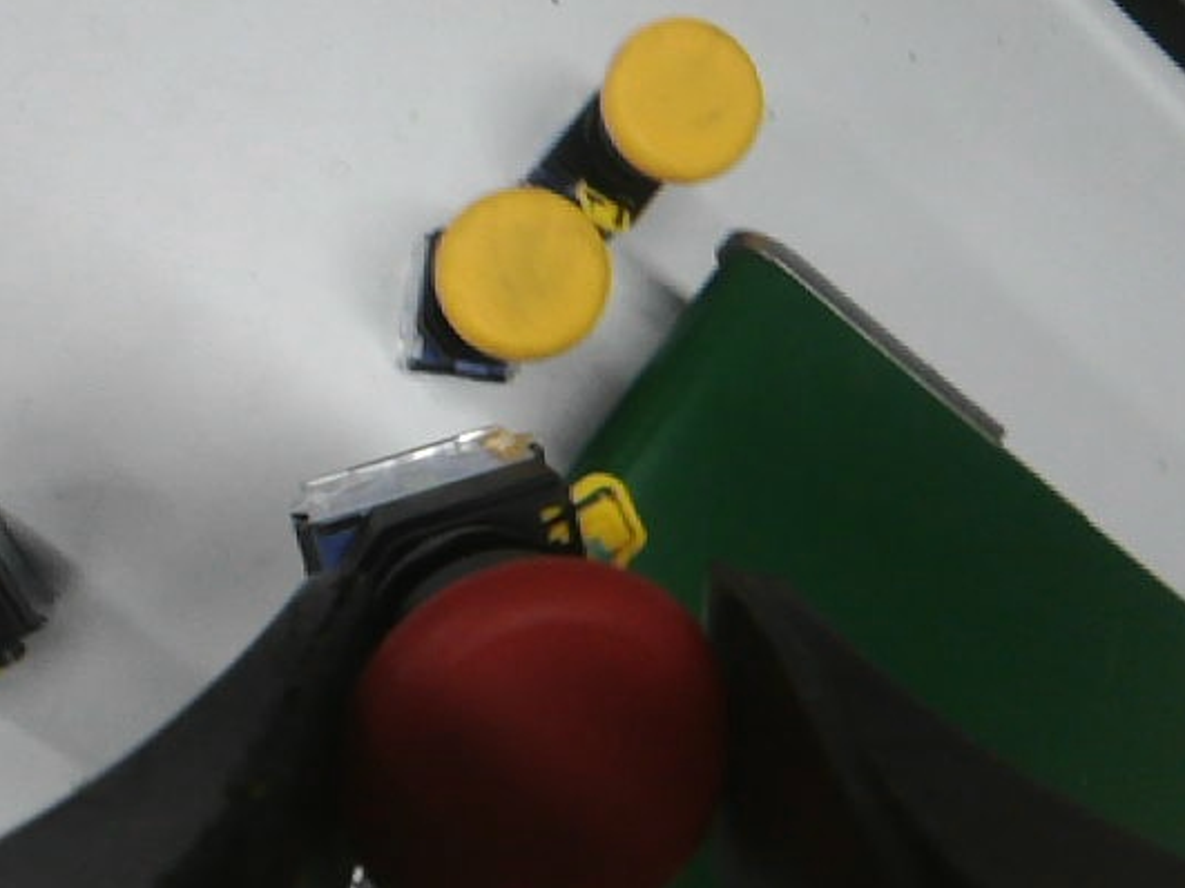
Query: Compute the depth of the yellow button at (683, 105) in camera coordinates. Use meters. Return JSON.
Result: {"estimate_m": 0.245}
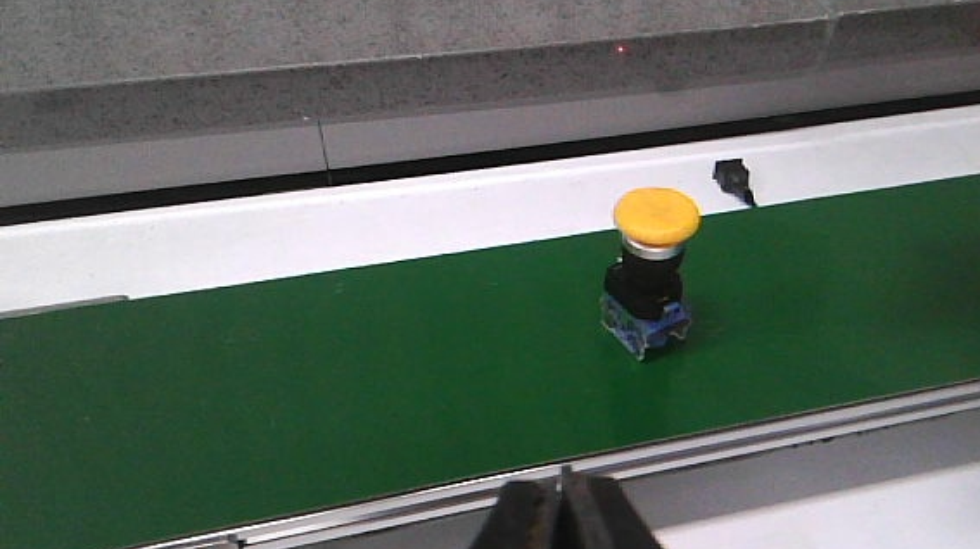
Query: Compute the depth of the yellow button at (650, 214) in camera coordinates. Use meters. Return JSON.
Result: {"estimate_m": 0.354}
